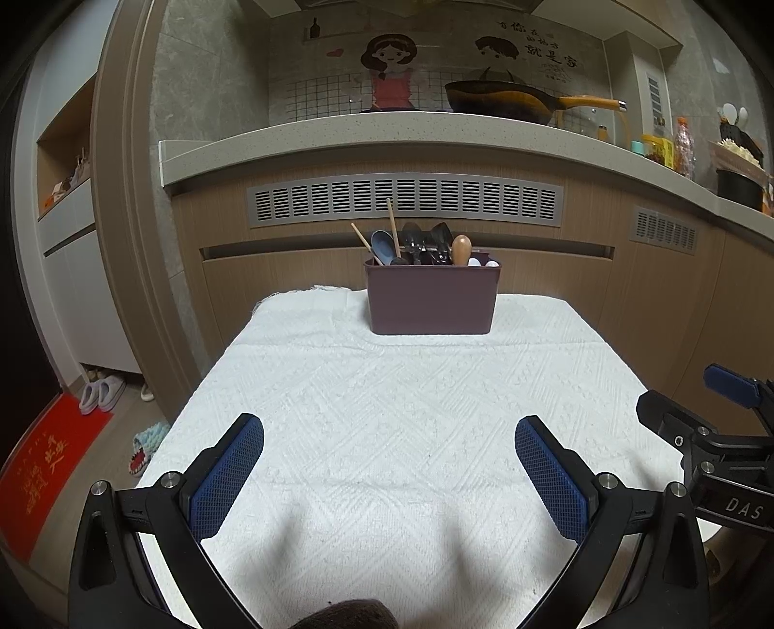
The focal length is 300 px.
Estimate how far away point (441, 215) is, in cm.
47.6
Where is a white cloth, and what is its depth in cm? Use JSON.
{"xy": [388, 486], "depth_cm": 21.4}
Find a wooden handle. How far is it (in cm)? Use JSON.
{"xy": [568, 101], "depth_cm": 46.6}
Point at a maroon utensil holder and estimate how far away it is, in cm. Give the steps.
Position in the image: (409, 300)
Endpoints: (368, 294), (496, 293)
Apparent size = √((496 - 368)² + (294 - 293)²) = 128 px
Physical size ≈ 17.8 cm
Depth = focal length × physical size / apparent size = 300 × 17.8 / 128 = 41.7 cm
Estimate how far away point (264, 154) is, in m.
0.410
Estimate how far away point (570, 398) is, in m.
0.287
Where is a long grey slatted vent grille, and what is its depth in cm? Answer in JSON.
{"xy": [441, 195], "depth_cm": 46.0}
